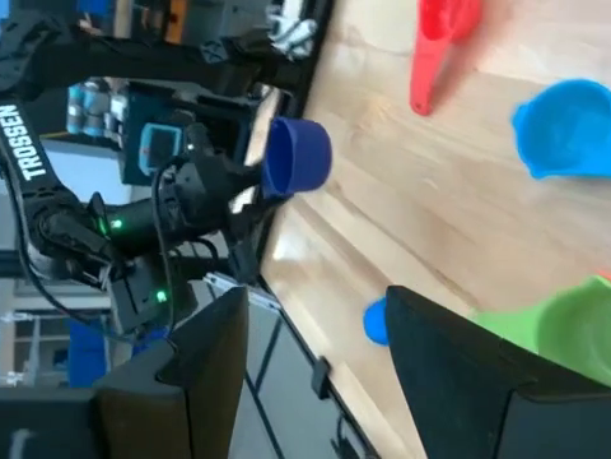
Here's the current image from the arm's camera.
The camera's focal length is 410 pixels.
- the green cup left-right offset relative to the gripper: right 8.1 inches
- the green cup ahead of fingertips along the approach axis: 5.5 inches
